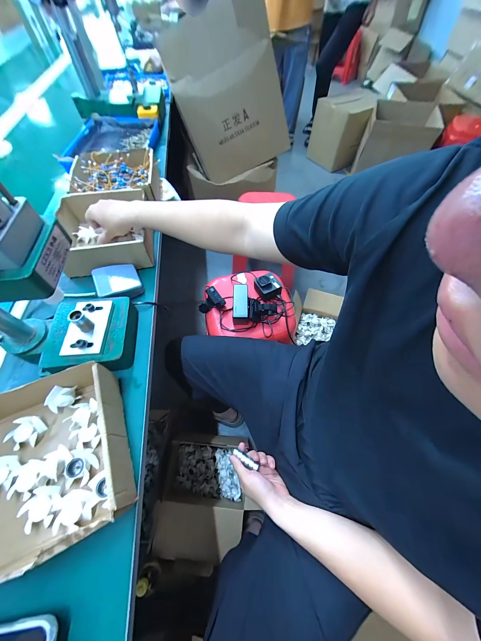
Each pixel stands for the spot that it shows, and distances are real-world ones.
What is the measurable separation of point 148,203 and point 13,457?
0.463 m

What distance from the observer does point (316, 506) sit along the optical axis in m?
0.424

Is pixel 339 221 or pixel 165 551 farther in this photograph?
pixel 165 551

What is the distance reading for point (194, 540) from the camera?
2.276ft

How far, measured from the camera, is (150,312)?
0.476 meters

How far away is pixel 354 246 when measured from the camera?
0.806 ft

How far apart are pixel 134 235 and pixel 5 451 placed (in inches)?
17.29

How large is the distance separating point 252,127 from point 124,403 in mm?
1409

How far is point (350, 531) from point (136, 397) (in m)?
0.407

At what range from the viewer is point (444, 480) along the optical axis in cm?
22.0

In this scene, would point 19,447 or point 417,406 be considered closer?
point 417,406

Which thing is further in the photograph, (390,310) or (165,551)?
(165,551)

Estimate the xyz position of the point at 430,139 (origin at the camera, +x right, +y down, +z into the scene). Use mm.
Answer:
(1296, -1236, 1560)

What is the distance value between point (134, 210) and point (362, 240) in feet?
1.417

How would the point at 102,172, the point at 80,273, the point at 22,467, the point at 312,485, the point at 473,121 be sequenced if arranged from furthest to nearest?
the point at 473,121 → the point at 102,172 → the point at 80,273 → the point at 312,485 → the point at 22,467

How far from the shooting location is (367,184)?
0.767 feet

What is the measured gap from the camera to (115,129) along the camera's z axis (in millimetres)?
869

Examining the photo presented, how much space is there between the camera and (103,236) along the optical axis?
1.665ft

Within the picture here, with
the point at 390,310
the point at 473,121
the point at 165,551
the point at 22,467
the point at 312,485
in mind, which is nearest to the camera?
the point at 390,310

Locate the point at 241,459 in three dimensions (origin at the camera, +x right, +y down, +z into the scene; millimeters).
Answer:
(1, 308, 507)

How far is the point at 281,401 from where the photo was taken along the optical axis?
49.8 centimetres

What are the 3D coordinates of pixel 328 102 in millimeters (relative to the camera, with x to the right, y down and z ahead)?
(744, -1844, 1931)

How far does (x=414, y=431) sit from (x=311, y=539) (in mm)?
283
